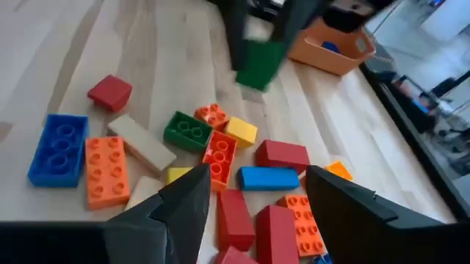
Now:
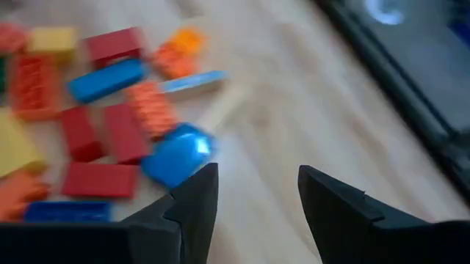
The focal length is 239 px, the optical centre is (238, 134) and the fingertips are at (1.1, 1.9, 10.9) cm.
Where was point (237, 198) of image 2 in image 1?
out of view
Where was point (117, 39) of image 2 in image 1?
[290, 150]
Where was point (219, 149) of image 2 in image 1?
out of view
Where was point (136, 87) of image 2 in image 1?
[293, 197]
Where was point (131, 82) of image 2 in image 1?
[286, 188]
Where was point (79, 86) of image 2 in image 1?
[245, 173]
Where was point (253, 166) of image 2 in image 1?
out of view
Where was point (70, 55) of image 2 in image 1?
[247, 146]
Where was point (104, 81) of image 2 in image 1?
[266, 179]
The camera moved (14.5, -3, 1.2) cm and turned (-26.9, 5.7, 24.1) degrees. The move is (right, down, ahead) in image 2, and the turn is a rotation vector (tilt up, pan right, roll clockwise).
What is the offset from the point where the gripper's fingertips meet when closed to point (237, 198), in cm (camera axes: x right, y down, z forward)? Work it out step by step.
In image 1: out of view, so can't triangulate
Estimated depth ≈ 26.8 cm
Right of the camera = (x - centre x) · depth / focal length = (237 - 238) · 26.8 / 239 = -0.1 cm
Down from the camera = (y - centre y) · depth / focal length = (198 - 134) · 26.8 / 239 = 7.2 cm
From the fingertips = (right, down, depth) - fingertips = (-0.1, 7.2, 26.8) - (1.1, 1.9, 10.9) = (-1.2, 5.3, 15.9) cm
Between the fingers? no
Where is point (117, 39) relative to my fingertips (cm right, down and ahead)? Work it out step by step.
In image 1: (290, 150)
Lens distortion: small
Without the rotation = (290, 150) rotated by (26.9, -5.7, -24.1) degrees = (247, 16)
Shift in x = 247 - 117 = 130 px
Pixels from centre = 247 - 238 = 9 px
Depth = (focal length · move right - pixels from centre · move ahead) / shift = (239 · 14.5 - 9 · 1.2) / 130 = (3465.5 - 10.8) / 130 = 3454.7 / 130 = 26.6 cm
Right of the camera = (x - centre x) · depth / focal length = (117 - 238) · 26.6 / 239 = -13.5 cm
Down from the camera = (y - centre y) · depth / focal length = (39 - 134) · 26.6 / 239 = -10.6 cm
From the fingertips = (right, down, depth) - fingertips = (-13.5, -10.6, 26.6) - (1.1, 1.9, 10.9) = (-14.6, -12.5, 15.7) cm
Between the fingers? no
